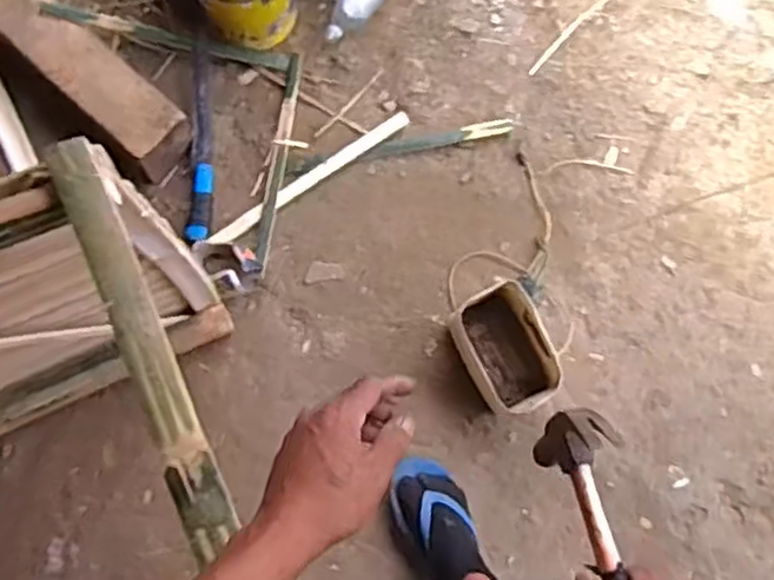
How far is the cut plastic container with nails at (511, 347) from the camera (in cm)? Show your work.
Opposite edges: (478, 292), (536, 408)
Physical size: about 20.5 cm
Size in the image = sqrt((536 - 478)^2 + (408 - 292)^2) = 130 px
Focal length: about 800 px
Distance = focal length * physical size / size in the image = 800 * 20.5 / 130 = 126.2 cm
